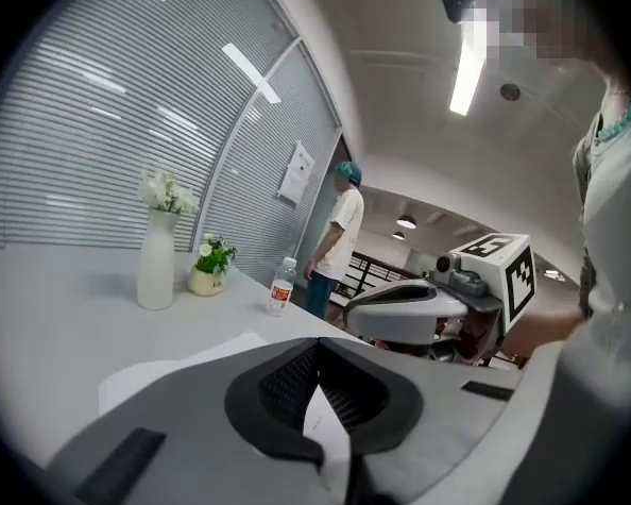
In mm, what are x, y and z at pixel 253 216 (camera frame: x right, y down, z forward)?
(-460, -270, 1133)

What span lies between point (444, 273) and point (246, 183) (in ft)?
3.72

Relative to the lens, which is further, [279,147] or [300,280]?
[300,280]

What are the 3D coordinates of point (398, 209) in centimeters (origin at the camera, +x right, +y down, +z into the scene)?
(257.6, -133.1, 455.3)

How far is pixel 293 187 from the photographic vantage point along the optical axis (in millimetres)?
1391

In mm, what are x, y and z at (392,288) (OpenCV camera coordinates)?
(86, 40, 165)

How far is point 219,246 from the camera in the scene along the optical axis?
0.48 metres

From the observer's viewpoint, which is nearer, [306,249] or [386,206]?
[306,249]

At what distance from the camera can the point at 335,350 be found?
3.52 inches

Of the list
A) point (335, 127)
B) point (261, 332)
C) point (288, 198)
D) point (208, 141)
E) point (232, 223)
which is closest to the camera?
point (261, 332)

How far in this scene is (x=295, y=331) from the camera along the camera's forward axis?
17.69 inches

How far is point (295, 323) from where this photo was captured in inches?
19.38

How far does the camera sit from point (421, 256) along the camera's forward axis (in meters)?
4.89

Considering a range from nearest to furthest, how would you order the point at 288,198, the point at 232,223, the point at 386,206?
the point at 232,223, the point at 288,198, the point at 386,206

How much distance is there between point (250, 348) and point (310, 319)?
0.28 metres

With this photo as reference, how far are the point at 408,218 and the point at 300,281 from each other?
10.460ft

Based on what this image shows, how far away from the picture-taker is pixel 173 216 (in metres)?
0.29

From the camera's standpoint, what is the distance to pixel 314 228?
2.68 meters

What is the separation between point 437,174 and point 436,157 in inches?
12.94

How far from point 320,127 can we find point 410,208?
407.2cm

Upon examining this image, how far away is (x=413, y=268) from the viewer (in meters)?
4.99

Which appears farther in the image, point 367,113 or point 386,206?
point 386,206

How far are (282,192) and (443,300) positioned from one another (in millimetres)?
1348
